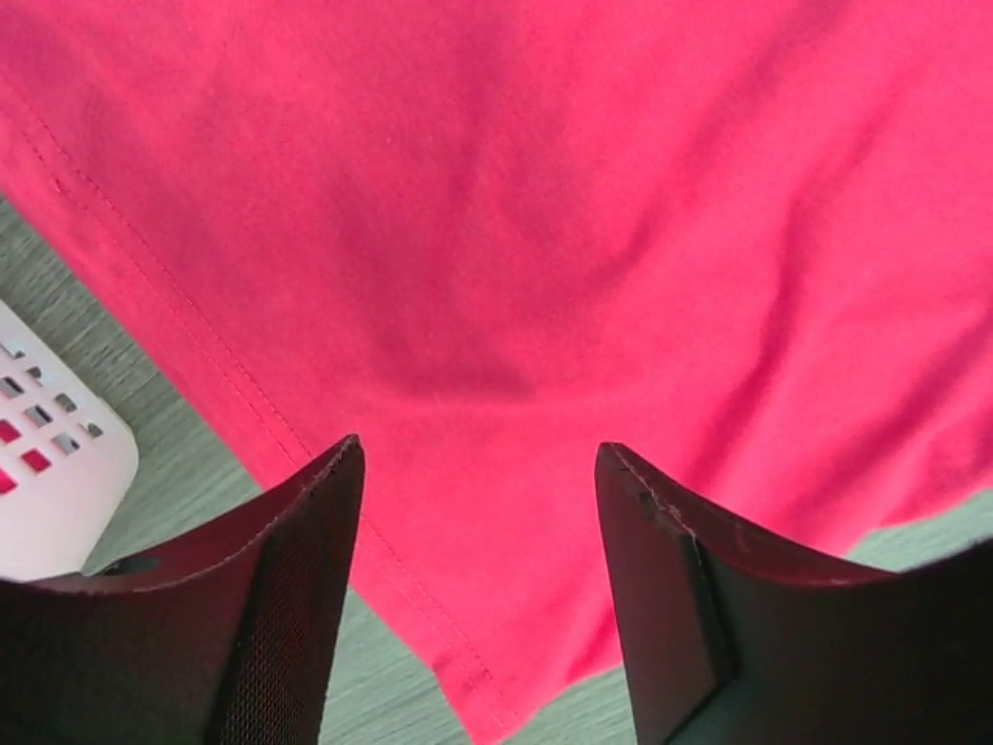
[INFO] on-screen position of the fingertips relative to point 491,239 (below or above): below
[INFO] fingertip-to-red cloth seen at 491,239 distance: 6.4 cm
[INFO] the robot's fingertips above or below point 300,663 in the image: above
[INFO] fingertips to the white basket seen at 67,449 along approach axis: 1.4 cm
